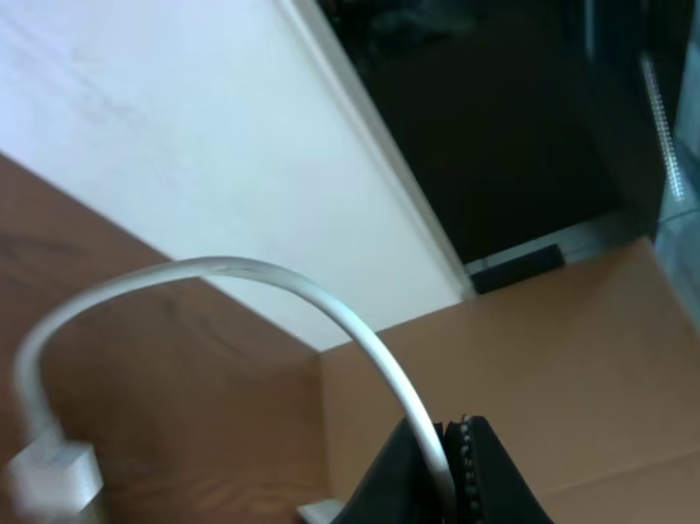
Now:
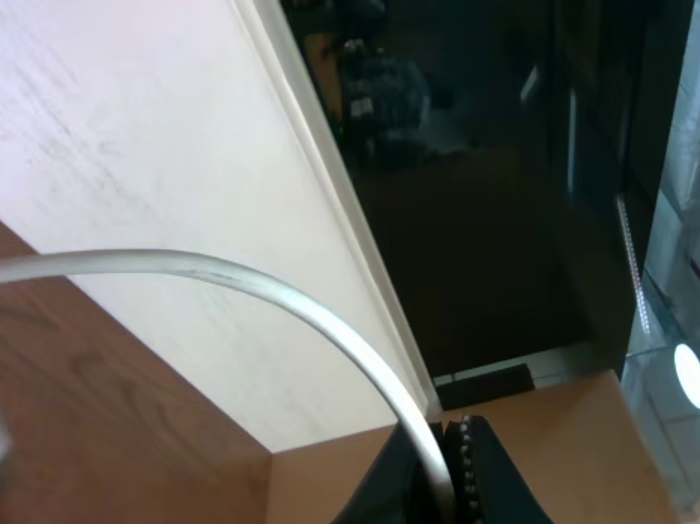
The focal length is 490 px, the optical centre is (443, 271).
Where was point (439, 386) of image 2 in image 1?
[472, 274]
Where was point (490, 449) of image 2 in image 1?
on the gripper
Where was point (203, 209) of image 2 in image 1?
[200, 116]
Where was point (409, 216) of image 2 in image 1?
[417, 98]
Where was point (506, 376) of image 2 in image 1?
[538, 257]
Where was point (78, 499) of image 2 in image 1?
[149, 408]
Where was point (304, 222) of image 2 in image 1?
[307, 117]
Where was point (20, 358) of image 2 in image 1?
[61, 288]
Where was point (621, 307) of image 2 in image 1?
[652, 171]
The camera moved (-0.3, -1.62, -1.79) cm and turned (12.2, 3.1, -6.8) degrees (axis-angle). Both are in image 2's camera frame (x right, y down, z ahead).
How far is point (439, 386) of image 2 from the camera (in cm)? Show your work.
In image 1: (472, 274)
Lens distortion: small
With the camera's turn undone = (472, 274) rotated by (-12.2, -3.1, 6.8) degrees = (439, 382)
Shift in y = 382 − 386 = -4 px, too small to triangulate
Estimated depth ≈ 110.7 cm
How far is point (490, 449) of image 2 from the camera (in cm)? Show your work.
In image 1: it moves with the camera, so can't triangulate
Estimated depth ≈ 7.7 cm
